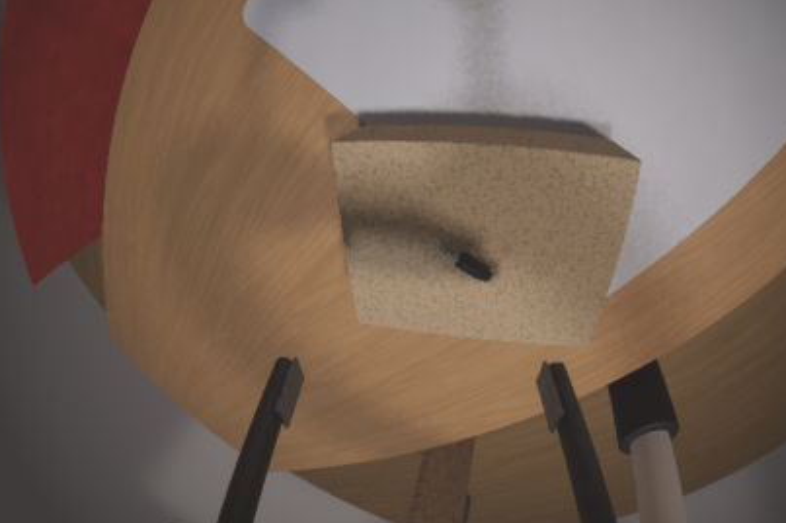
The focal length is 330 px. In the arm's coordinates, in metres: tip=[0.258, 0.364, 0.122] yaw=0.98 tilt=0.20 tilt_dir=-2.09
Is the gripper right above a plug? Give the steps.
Plug: at (469, 264)
Spot straight below the gripper: (448, 271)
Gap right in the picture ≈ 0.013 m
Gap up in the picture ≈ 0.013 m
Picture right, in the arm's axes = (cos(yaw), sin(yaw)) = (cos(0.98), sin(0.98)) = (0.557, 0.830)
Picture up, in the arm's axes = (-sin(yaw), cos(yaw)) = (-0.830, 0.557)
Move = gap right × picture right + gap up × picture up = 0.013 × (0.557, 0.830) + 0.013 × (-0.830, 0.557) = (-0.004, 0.018) m
New position = tip + move = (0.258, 0.364) + (-0.004, 0.018) = (0.254, 0.382) m
Distance to move = √((-0.004)² + 0.018²) = 0.018 m
Lined up (within 0.02 m)? 0.018 < 0.02, so yes
